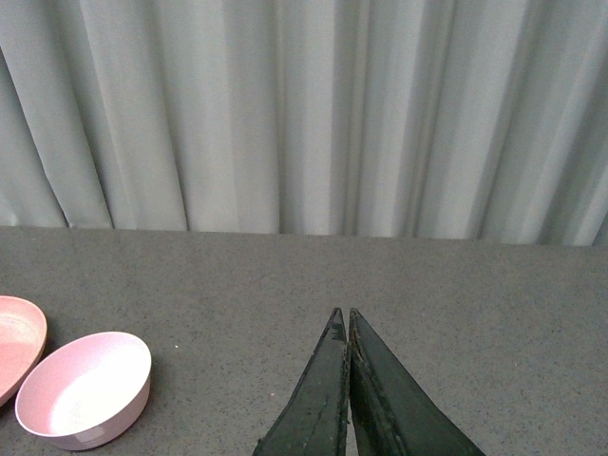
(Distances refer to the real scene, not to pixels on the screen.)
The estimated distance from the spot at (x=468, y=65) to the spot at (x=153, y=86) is 48 centimeters.
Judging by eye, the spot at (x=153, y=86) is 57 centimeters from the camera.
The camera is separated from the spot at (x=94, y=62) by 53 centimeters.
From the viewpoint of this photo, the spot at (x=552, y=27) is 55 centimeters away.
